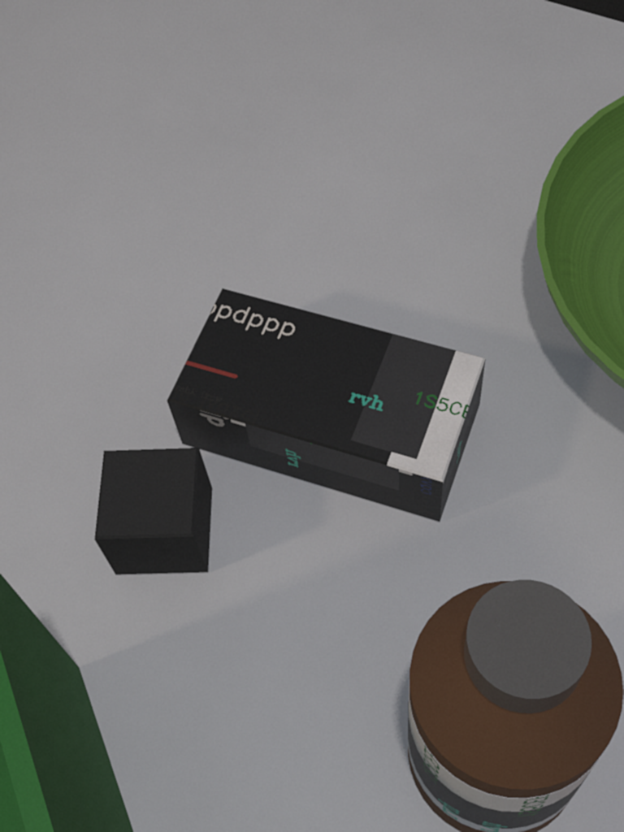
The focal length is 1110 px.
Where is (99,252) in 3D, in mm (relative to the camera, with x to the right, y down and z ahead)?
(-94, -72, 489)

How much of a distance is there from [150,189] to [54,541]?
6.86 inches

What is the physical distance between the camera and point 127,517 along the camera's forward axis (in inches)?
15.16

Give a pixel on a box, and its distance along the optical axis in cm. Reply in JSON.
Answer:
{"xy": [329, 402], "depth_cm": 40.2}

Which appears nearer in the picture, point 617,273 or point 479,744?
point 479,744

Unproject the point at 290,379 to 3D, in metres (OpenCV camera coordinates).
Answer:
(-0.008, -0.013, 0.408)

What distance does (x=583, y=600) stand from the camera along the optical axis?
395 mm

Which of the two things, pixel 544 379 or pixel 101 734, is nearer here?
pixel 101 734

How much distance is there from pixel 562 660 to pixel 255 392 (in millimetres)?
175

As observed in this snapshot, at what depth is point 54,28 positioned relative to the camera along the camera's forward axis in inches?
22.15

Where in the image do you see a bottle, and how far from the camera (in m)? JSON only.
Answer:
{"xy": [509, 705], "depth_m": 0.271}

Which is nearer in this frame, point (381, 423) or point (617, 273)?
point (381, 423)

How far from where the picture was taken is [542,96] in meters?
0.517

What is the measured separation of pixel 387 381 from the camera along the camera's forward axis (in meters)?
0.404

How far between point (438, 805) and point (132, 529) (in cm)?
13.6

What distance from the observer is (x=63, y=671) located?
1.174 ft

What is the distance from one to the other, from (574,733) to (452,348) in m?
0.201

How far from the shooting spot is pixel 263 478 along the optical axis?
428 mm

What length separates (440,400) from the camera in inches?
15.71
